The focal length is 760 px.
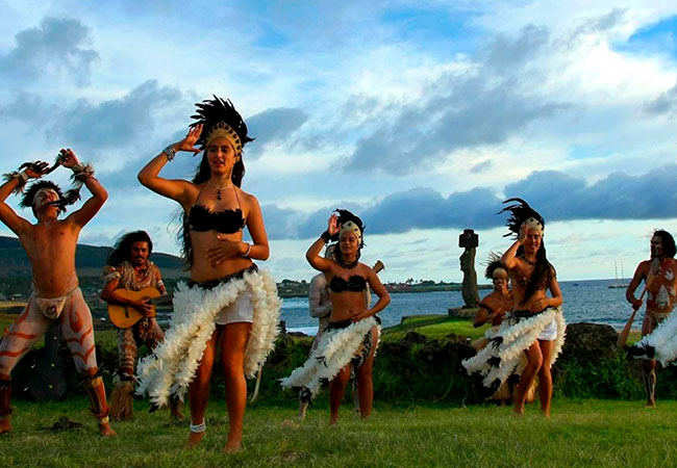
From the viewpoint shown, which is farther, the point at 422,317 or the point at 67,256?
the point at 422,317

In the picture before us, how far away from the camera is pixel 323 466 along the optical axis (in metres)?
4.72

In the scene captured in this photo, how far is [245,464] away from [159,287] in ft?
14.8

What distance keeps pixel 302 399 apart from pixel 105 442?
222 cm

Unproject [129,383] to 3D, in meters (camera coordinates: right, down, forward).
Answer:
(-2.39, 1.71, 8.72)

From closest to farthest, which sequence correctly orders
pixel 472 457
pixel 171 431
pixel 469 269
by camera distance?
1. pixel 472 457
2. pixel 171 431
3. pixel 469 269

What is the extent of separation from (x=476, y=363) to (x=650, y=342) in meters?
3.26

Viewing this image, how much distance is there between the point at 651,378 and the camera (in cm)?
989

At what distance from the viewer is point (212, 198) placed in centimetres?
557

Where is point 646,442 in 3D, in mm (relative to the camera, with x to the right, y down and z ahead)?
(2278, 1545, 5637)

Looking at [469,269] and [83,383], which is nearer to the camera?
[83,383]

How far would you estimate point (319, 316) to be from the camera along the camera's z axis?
8.81m

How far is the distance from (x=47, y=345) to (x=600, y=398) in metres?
8.21

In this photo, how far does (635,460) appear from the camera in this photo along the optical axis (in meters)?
5.06

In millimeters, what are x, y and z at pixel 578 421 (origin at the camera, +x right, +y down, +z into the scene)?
(2038, 1596, 6465)

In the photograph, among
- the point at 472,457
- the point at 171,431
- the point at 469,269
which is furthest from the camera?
the point at 469,269

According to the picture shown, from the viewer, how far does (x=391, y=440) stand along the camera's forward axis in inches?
215

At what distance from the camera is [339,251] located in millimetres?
7934

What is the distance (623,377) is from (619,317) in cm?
4778

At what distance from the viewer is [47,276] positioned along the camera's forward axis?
280 inches

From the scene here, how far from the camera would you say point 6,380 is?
727 centimetres

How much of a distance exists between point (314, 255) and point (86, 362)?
237 cm

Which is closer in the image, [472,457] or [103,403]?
[472,457]
